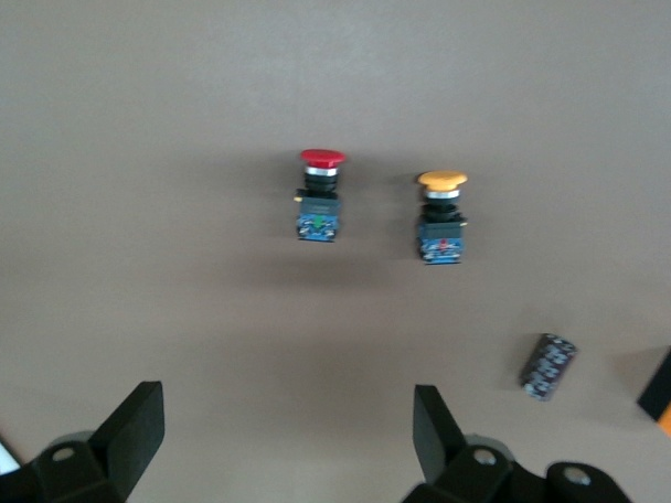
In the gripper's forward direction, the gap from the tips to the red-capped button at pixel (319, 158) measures 208 mm.
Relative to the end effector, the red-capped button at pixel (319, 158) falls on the right.
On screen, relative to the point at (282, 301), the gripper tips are lower.
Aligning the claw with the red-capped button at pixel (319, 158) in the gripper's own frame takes 12 mm right and 105 mm up.
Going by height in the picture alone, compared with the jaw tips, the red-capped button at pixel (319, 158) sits higher.
